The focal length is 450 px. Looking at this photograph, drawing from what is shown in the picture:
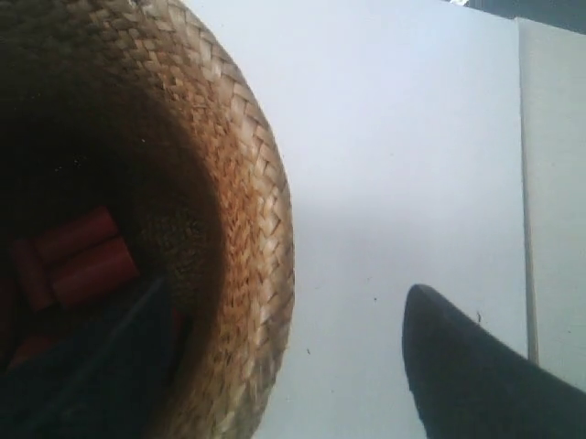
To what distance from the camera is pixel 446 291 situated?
0.421m

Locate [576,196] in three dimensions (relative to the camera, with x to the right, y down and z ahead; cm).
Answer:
(30.1, -0.4, 48.2)

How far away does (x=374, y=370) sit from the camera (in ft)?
1.267

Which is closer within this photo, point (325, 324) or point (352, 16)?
point (325, 324)

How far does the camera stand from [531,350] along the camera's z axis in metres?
0.421

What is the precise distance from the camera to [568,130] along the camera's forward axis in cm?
50.7

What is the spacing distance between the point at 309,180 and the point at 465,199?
0.160 m

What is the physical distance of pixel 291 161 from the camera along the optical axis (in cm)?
43.0

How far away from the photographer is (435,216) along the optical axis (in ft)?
1.449

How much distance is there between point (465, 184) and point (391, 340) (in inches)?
6.95

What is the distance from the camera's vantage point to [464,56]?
50.8cm

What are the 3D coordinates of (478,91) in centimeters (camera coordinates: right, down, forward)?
(20.4, -11.9, 49.8)

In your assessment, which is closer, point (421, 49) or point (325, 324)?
point (325, 324)

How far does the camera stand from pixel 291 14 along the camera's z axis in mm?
480

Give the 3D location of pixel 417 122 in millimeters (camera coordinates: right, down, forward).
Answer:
(131, -81, 470)

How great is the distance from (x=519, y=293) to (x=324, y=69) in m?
0.291

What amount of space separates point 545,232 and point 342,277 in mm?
221

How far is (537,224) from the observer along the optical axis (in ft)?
1.515

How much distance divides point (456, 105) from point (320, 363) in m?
0.302

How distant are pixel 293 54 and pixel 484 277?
11.43 inches

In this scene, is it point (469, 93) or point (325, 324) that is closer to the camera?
point (325, 324)
